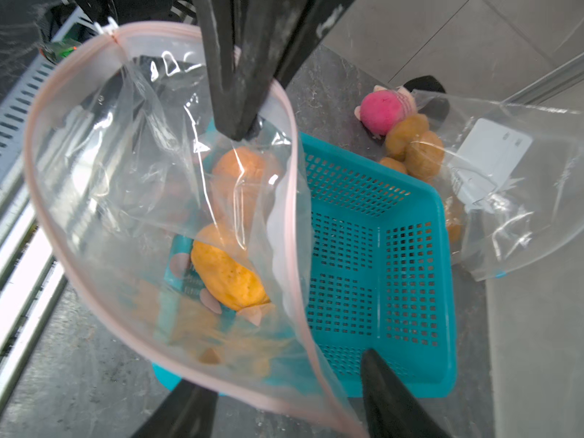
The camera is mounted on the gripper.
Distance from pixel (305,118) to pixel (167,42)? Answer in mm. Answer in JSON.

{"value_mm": 373}

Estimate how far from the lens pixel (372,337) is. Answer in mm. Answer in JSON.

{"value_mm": 382}

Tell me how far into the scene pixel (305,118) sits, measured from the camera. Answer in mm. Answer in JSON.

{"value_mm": 447}

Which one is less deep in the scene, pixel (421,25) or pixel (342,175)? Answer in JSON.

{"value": "pixel (342,175)"}

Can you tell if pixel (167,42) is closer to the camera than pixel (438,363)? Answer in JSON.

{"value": true}

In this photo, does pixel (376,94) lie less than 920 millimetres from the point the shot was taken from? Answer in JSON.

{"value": true}

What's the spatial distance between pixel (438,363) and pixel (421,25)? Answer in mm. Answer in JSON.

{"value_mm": 598}

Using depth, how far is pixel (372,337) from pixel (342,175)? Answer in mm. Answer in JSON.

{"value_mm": 240}

